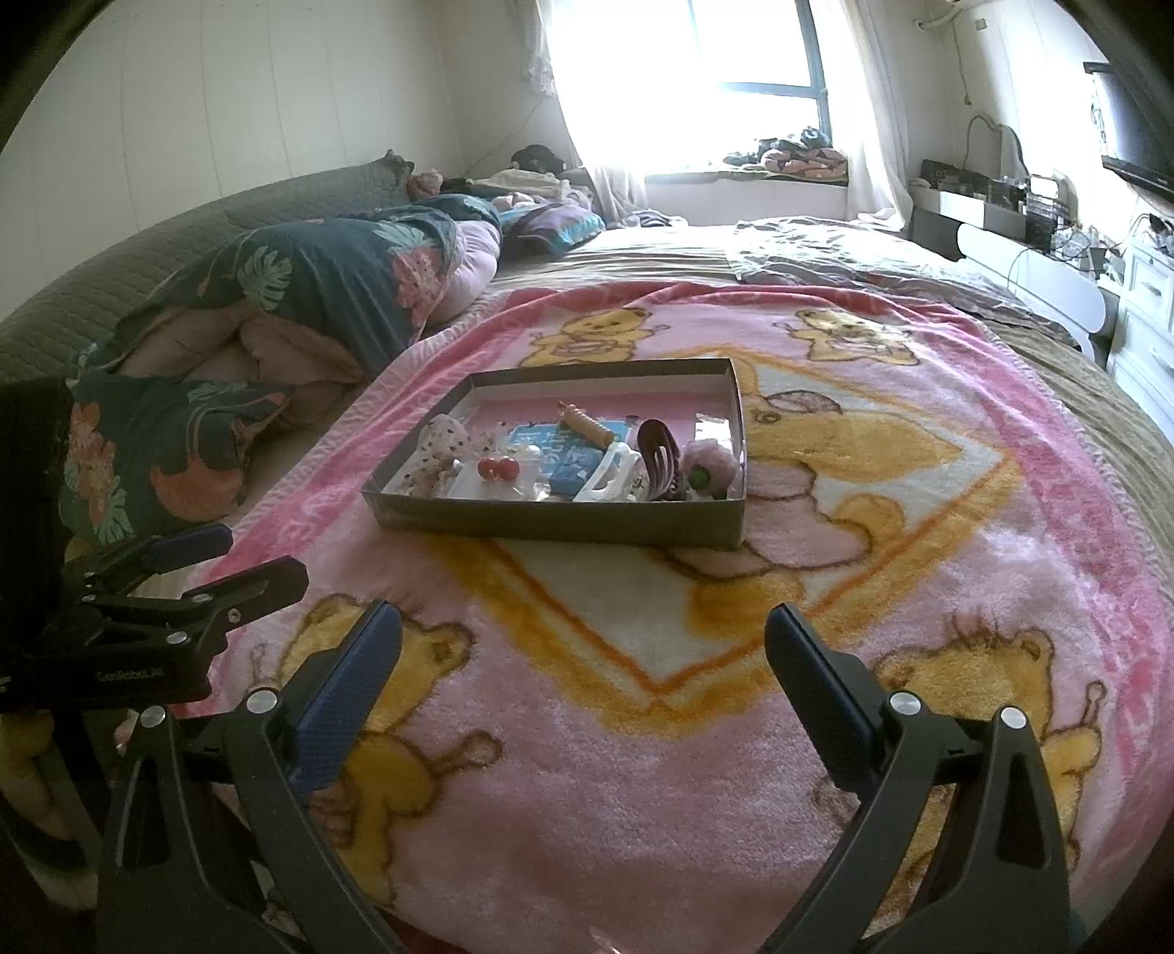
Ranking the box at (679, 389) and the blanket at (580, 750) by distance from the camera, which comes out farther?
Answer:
I think the box.
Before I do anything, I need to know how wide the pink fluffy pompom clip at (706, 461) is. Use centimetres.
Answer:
Best guess: 3.8 cm.
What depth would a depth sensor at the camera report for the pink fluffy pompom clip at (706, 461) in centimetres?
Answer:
It's roughly 28.5 cm from the lens.
